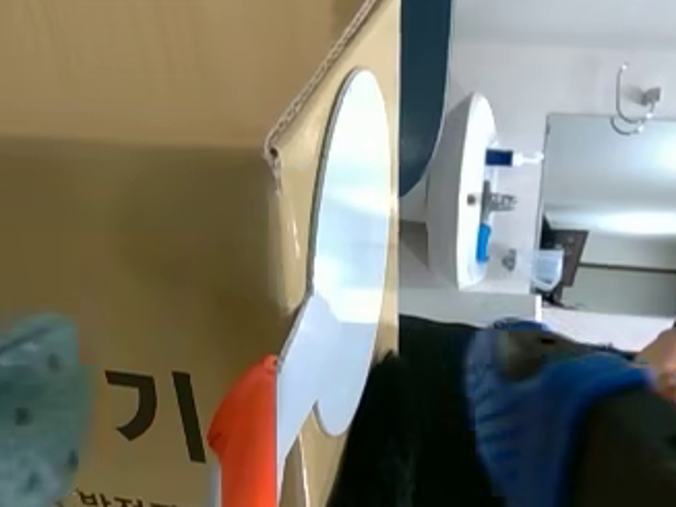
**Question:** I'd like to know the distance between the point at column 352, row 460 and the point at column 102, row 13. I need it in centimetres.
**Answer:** about 10.1 cm

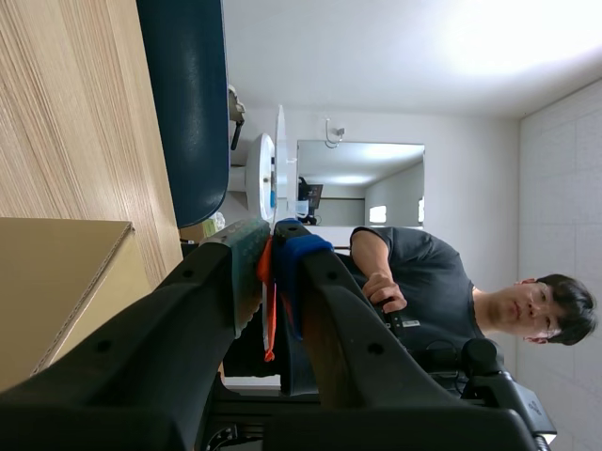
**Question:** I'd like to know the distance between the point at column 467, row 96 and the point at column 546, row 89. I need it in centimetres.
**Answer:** about 40.5 cm

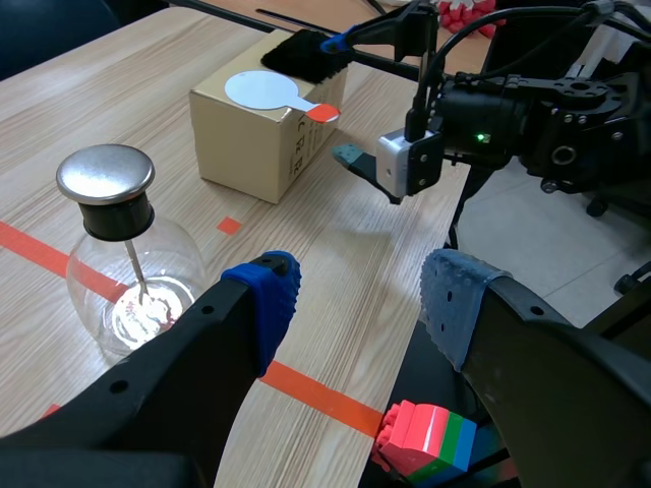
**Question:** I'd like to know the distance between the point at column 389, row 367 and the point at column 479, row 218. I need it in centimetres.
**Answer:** about 130.7 cm

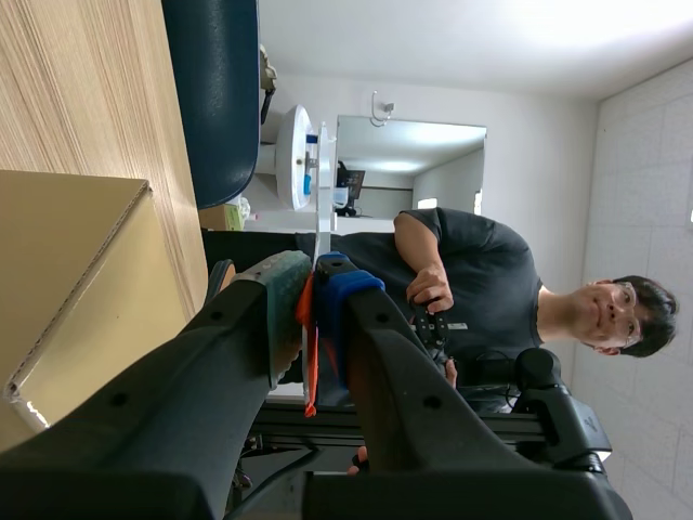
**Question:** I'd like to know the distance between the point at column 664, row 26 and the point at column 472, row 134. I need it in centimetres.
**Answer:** about 104.0 cm

